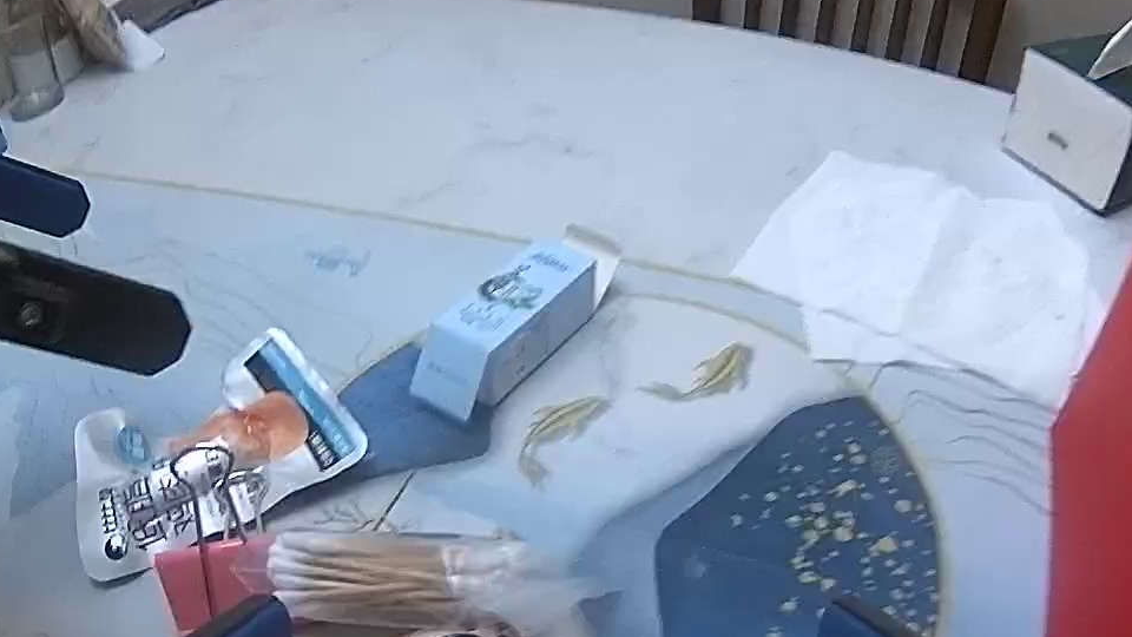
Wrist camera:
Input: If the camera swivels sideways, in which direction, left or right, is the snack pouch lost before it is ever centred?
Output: right
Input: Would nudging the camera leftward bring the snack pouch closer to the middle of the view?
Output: yes
